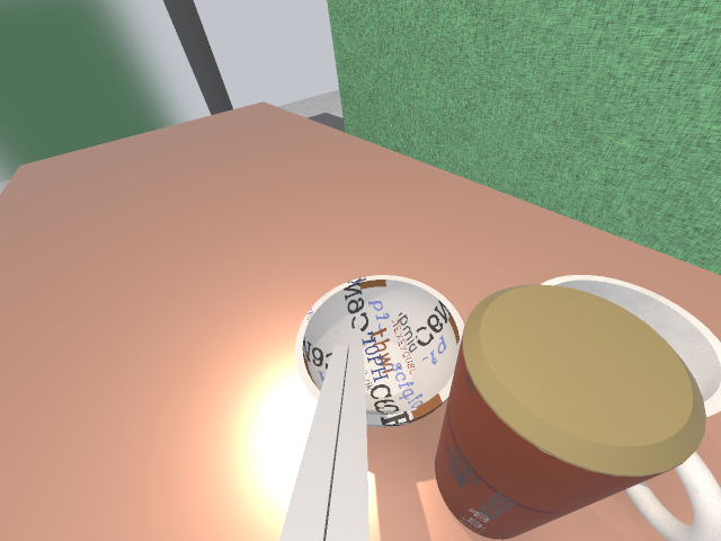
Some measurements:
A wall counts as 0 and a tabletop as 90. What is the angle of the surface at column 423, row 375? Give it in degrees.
45
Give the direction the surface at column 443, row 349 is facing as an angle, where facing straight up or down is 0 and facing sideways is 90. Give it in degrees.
57
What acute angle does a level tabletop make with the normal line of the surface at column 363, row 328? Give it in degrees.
43
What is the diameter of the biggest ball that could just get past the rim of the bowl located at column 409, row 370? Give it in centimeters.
10
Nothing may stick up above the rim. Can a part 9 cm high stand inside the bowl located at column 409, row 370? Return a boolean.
False
